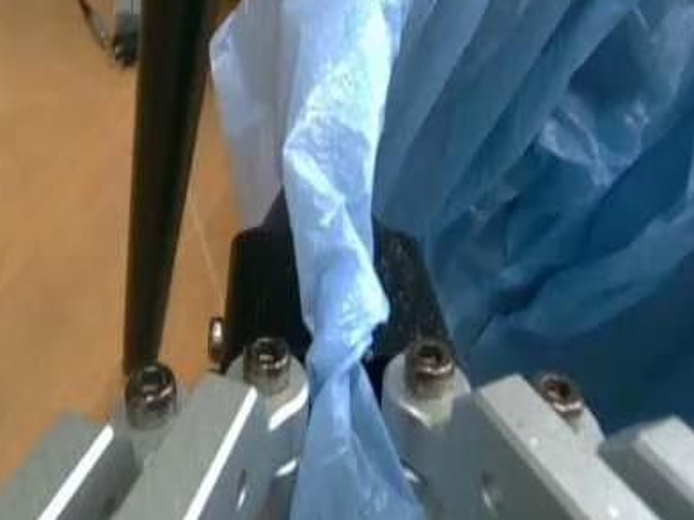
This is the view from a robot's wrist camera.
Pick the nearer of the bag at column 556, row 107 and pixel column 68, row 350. The bag at column 556, row 107
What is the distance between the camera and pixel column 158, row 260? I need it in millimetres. 367 mm
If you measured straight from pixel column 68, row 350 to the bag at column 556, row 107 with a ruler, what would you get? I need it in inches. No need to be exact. 19 in
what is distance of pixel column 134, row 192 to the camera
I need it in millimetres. 338 mm
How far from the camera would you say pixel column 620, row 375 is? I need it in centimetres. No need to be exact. 22 cm
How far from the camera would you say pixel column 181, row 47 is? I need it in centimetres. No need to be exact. 29 cm
